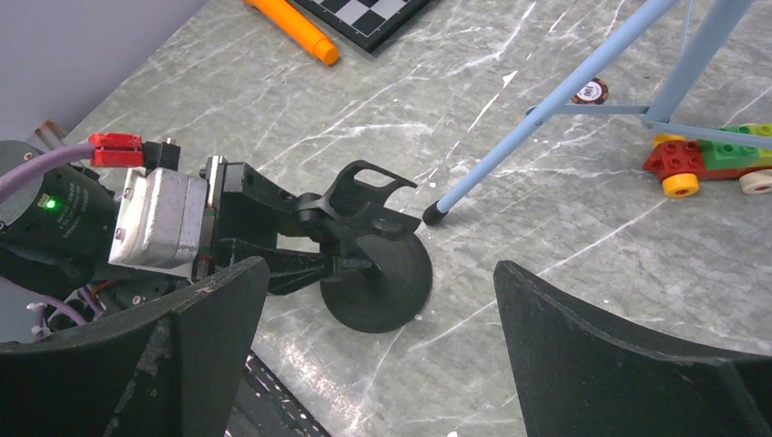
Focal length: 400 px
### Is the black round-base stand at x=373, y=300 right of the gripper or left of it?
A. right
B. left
B

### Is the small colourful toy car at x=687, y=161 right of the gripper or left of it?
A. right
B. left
A

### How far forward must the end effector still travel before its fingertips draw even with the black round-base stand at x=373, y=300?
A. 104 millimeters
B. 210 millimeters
A

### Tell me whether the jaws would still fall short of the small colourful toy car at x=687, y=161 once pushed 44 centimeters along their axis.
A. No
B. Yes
A

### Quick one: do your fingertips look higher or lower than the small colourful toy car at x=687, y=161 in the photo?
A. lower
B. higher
A

